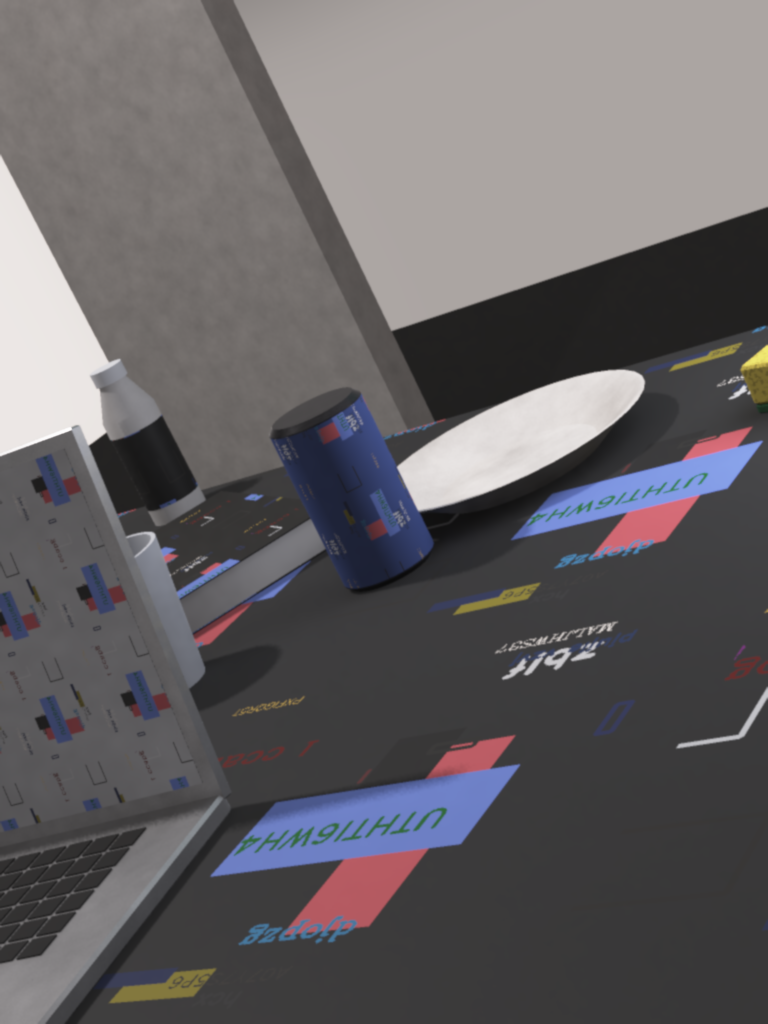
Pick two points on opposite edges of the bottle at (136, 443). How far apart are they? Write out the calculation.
Real size ~ 4.8 cm
Opposite edges: (118, 453), (168, 427)
Apparent size = sqrt((168 - 118)**2 + (453 - 427)**2) = 56 px
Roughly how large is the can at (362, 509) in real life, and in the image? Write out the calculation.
Real size ~ 13.2 cm
Opposite edges: (308, 400), (397, 580)
Apparent size = sqrt((397 - 308)**2 + (580 - 400)**2) = 201 px
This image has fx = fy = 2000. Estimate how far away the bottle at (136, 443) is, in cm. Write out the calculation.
Depth = focal length * real size / apparent size = 2000 * 4.8 / 56 = 171.4 cm
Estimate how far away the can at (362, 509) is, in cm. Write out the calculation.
Depth = focal length * real size / apparent size = 2000 * 13.2 / 201 = 131.3 cm
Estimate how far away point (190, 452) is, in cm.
484.4
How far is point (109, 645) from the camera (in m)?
1.068
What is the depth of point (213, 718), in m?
1.221
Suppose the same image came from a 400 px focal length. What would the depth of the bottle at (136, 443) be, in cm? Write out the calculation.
Depth = focal length * real size / apparent size = 400 * 4.8 / 56 = 34.3 cm
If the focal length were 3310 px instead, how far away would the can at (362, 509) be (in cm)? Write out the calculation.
Depth = focal length * real size / apparent size = 3310 * 13.2 / 201 = 217.4 cm
